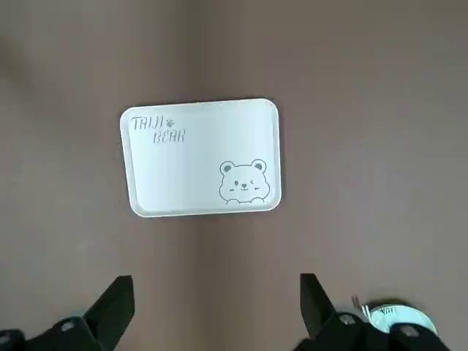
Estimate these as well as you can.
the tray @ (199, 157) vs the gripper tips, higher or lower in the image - higher
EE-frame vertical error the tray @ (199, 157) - 45 mm up
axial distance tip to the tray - 416 mm
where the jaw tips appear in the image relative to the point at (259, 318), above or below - above
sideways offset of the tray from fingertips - 63 mm to the left
